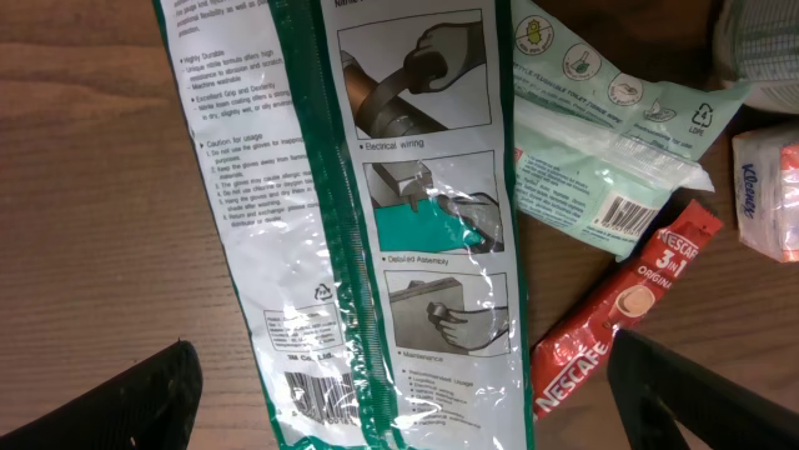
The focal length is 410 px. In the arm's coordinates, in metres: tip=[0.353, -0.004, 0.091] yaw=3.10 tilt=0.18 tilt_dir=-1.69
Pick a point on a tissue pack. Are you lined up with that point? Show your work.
Tissue pack: pixel (768, 181)
Going straight down, the gripper lands at: (394, 261)
Gap right in the picture ≈ 0.151 m
Gap up in the picture ≈ 0.034 m
Picture right, in the arm's axes = (cos(yaw), sin(yaw)) = (cos(3.10), sin(3.10)) = (-0.999, 0.042)
Picture up, in the arm's axes = (-sin(yaw), cos(yaw)) = (-0.042, -0.999)
Move = gap right × picture right + gap up × picture up = 0.151 × (-0.999, 0.042) + 0.034 × (-0.042, -0.999) = (-0.152, -0.028) m
New position = tip + move = (0.353, -0.004) + (-0.152, -0.028) = (0.201, -0.032) m
Distance to move = √((-0.152)² + (-0.028)²) = 0.155 m
Lined up (within 0.02 m)? 0.155 ≥ 0.02, so no
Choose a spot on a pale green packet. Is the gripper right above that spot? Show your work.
Pale green packet: pixel (613, 149)
Going straight down, the gripper lands at: (394, 261)
Gap right in the picture ≈ 0.085 m
Gap up in the picture ≈ 0.047 m
Picture right, in the arm's axes = (cos(yaw), sin(yaw)) = (cos(3.10), sin(3.10)) = (-0.999, 0.042)
Picture up, in the arm's axes = (-sin(yaw), cos(yaw)) = (-0.042, -0.999)
Move = gap right × picture right + gap up × picture up = 0.085 × (-0.999, 0.042) + 0.047 × (-0.042, -0.999) = (-0.087, -0.043) m
New position = tip + move = (0.353, -0.004) + (-0.087, -0.043) = (0.266, -0.047) m
Distance to move = √((-0.087)² + (-0.043)²) = 0.097 m
Lined up (within 0.02 m)? 0.097 ≥ 0.02, so no
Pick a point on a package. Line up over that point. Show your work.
Package: pixel (362, 214)
Going straight down, the gripper lands at: (394, 261)
Gap right in the picture ≈ -0.013 m
Gap up in the picture ≈ 0.019 m
Picture right, in the arm's axes = (cos(yaw), sin(yaw)) = (cos(3.10), sin(3.10)) = (-0.999, 0.042)
Picture up, in the arm's axes = (-sin(yaw), cos(yaw)) = (-0.042, -0.999)
Move = gap right × picture right + gap up × picture up = -0.013 × (-0.999, 0.042) + 0.019 × (-0.042, -0.999) = (0.012, -0.020) m
New position = tip + move = (0.353, -0.004) + (0.012, -0.020) = (0.365, -0.024) m
Distance to move = √(0.012² + (-0.020)²) = 0.023 m
Lined up already (within 0.02 m)? 0.023 ≥ 0.02, so no
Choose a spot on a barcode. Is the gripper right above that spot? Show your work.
Barcode: pixel (322, 399)
Going straight down, the gripper lands at: (394, 261)
Gap right in the picture ≈ -0.035 m
Gap up in the picture ≈ -0.079 m
Picture right, in the arm's axes = (cos(yaw), sin(yaw)) = (cos(3.10), sin(3.10)) = (-0.999, 0.042)
Picture up, in the arm's axes = (-sin(yaw), cos(yaw)) = (-0.042, -0.999)
Move = gap right × picture right + gap up × picture up = -0.035 × (-0.999, 0.042) + (-0.079) × (-0.042, -0.999) = (0.038, 0.077) m
New position = tip + move = (0.353, -0.004) + (0.038, 0.077) = (0.391, 0.073) m
Distance to move = √(0.038² + 0.077²) = 0.086 m
Lined up (within 0.02 m)? 0.086 ≥ 0.02, so no
